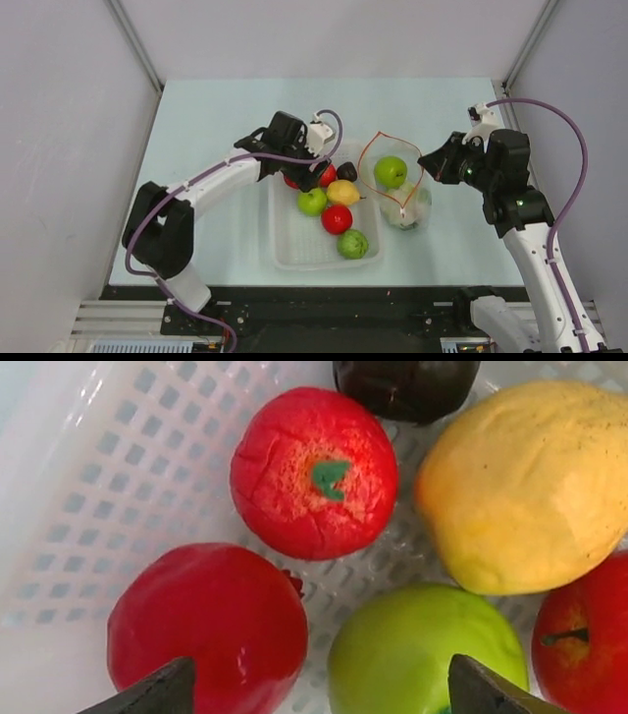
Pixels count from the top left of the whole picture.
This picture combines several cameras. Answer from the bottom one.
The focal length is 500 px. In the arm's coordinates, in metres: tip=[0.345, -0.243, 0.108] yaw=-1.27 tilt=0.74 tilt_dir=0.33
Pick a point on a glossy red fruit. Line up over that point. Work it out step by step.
Glossy red fruit: pixel (209, 636)
Where the gripper would land: (327, 610)
Error right in the image: about -0.037 m
Error up in the image: about 0.003 m
Image right, in the arm's axes = (cos(yaw), sin(yaw)) = (cos(-1.27), sin(-1.27)) = (0.296, -0.955)
Image up, in the arm's axes = (-sin(yaw), cos(yaw)) = (0.955, 0.296)
Move = error right * image right + error up * image up = -0.037 * (0.296, -0.955) + 0.003 * (0.955, 0.296) = (-0.008, 0.036) m
Target = tip + move = (0.345, -0.243) + (-0.008, 0.036) = (0.337, -0.207) m
Length of the move = sqrt((-0.008)^2 + 0.036^2) = 0.037 m
Lined up to begin with (within 0.02 m)? 0.037 >= 0.02, so no
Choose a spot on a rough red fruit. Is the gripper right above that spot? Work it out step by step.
Rough red fruit: pixel (314, 473)
Where the gripper would land: (327, 610)
Error right in the image: about -0.002 m
Error up in the image: about 0.056 m
Image right, in the arm's axes = (cos(yaw), sin(yaw)) = (cos(-1.27), sin(-1.27)) = (0.296, -0.955)
Image up, in the arm's axes = (-sin(yaw), cos(yaw)) = (0.955, 0.296)
Move = error right * image right + error up * image up = -0.002 * (0.296, -0.955) + 0.056 * (0.955, 0.296) = (0.053, 0.018) m
Target = tip + move = (0.345, -0.243) + (0.053, 0.018) = (0.398, -0.225) m
Length of the move = sqrt(0.053^2 + 0.018^2) = 0.056 m
Lined up (within 0.02 m)? 0.056 >= 0.02, so no
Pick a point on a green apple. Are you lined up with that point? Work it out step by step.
Green apple: pixel (427, 683)
Where the gripper would land: (327, 610)
Error right in the image: about 0.036 m
Error up in the image: about -0.013 m
Image right, in the arm's axes = (cos(yaw), sin(yaw)) = (cos(-1.27), sin(-1.27)) = (0.296, -0.955)
Image up, in the arm's axes = (-sin(yaw), cos(yaw)) = (0.955, 0.296)
Move = error right * image right + error up * image up = 0.036 * (0.296, -0.955) + (-0.013) * (0.955, 0.296) = (-0.002, -0.038) m
Target = tip + move = (0.345, -0.243) + (-0.002, -0.038) = (0.343, -0.281) m
Length of the move = sqrt((-0.002)^2 + (-0.038)^2) = 0.038 m
Lined up (within 0.02 m)? 0.038 >= 0.02, so no
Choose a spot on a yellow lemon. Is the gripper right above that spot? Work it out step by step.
Yellow lemon: pixel (536, 482)
Where the gripper would land: (327, 610)
Error right in the image: about 0.070 m
Error up in the image: about 0.053 m
Image right, in the arm's axes = (cos(yaw), sin(yaw)) = (cos(-1.27), sin(-1.27)) = (0.296, -0.955)
Image up, in the arm's axes = (-sin(yaw), cos(yaw)) = (0.955, 0.296)
Move = error right * image right + error up * image up = 0.070 * (0.296, -0.955) + 0.053 * (0.955, 0.296) = (0.071, -0.051) m
Target = tip + move = (0.345, -0.243) + (0.071, -0.051) = (0.416, -0.294) m
Length of the move = sqrt(0.071^2 + (-0.051)^2) = 0.087 m
Lined up (within 0.02 m)? 0.087 >= 0.02, so no
